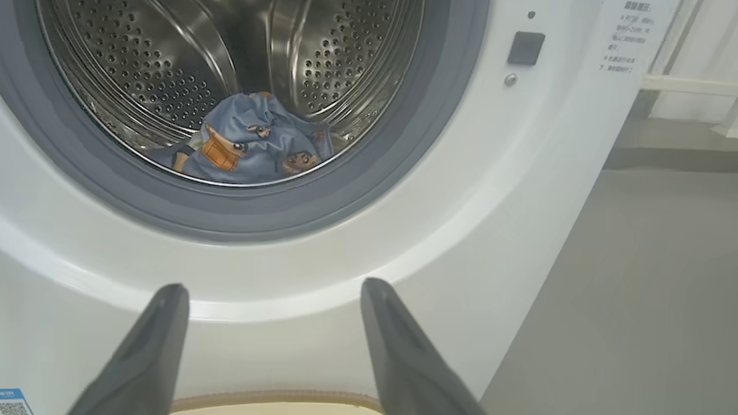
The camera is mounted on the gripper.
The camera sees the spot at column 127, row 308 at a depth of 356 millimeters.
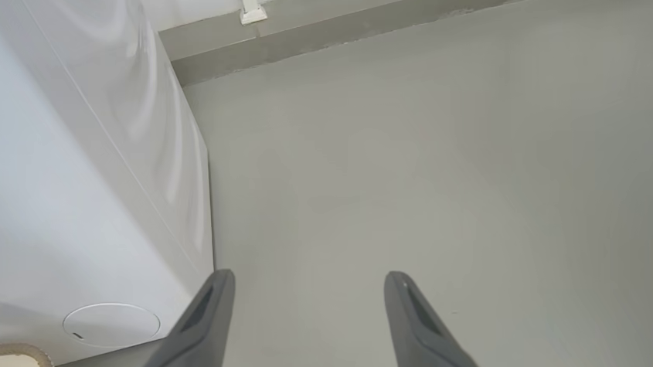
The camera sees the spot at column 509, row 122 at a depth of 773 millimeters.
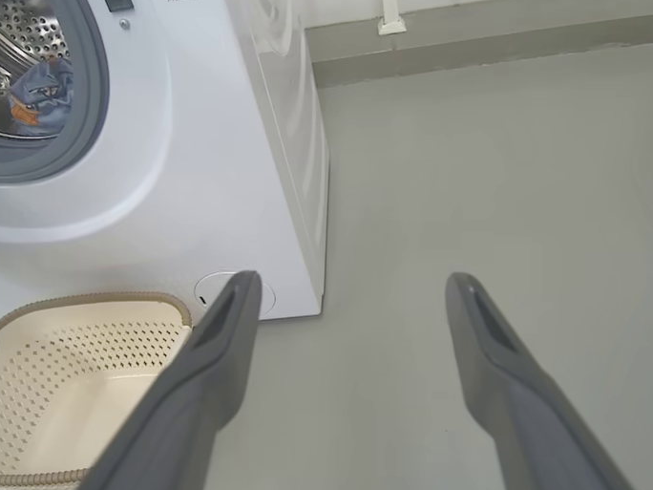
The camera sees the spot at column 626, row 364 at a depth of 566 millimeters.
